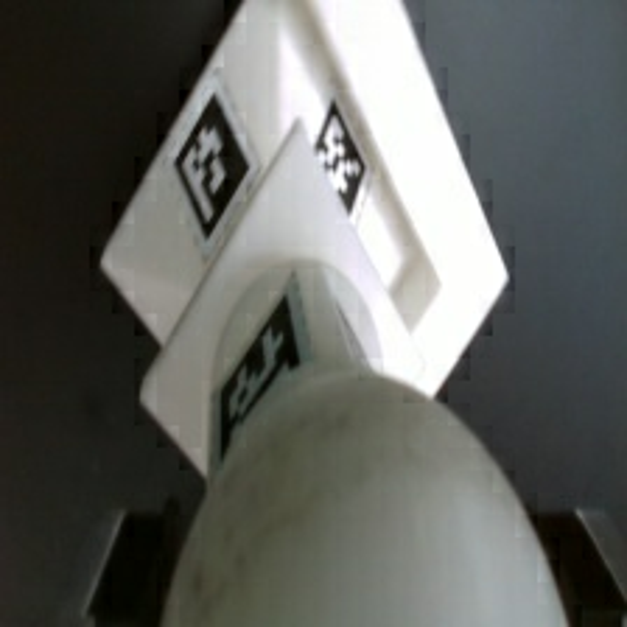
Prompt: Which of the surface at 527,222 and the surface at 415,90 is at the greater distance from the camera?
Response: The surface at 527,222.

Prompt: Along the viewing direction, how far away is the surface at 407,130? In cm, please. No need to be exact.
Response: About 15 cm.

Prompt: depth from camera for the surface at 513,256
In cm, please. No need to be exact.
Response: About 21 cm.

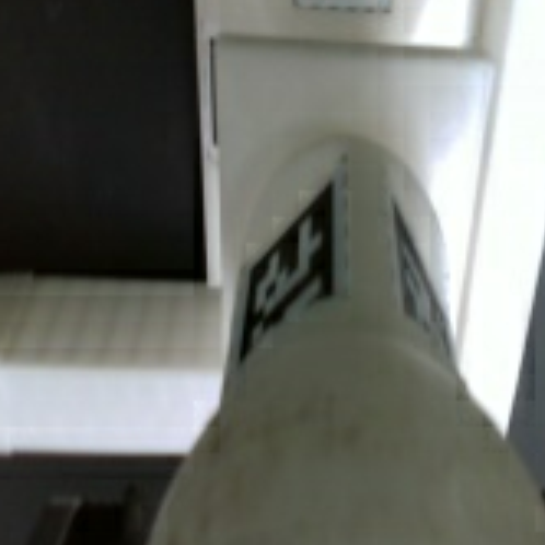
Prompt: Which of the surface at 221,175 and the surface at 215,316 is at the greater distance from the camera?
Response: The surface at 215,316.

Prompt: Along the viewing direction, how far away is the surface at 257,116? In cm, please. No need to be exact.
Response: About 11 cm.

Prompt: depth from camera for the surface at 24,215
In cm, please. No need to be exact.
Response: About 19 cm.

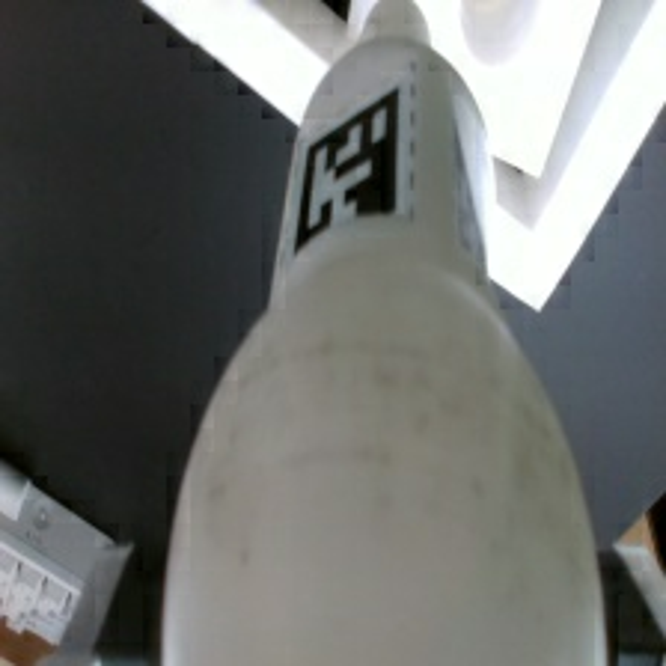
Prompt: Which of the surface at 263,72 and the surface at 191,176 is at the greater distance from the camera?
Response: The surface at 191,176.

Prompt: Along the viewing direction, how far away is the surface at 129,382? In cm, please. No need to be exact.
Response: About 32 cm.

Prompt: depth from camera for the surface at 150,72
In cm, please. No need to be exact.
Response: About 23 cm.

